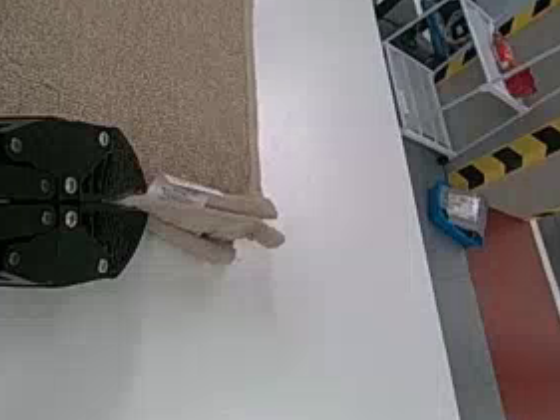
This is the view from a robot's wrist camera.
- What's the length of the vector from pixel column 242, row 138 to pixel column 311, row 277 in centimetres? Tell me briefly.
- It comes to 10.0 centimeters.
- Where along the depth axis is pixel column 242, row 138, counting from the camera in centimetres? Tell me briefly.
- The camera is 27.7 centimeters from pixel column 242, row 138.
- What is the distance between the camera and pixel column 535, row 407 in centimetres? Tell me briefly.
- The depth is 194.1 centimeters.
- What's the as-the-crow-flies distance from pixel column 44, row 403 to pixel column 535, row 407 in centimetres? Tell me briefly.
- 231.7 centimeters
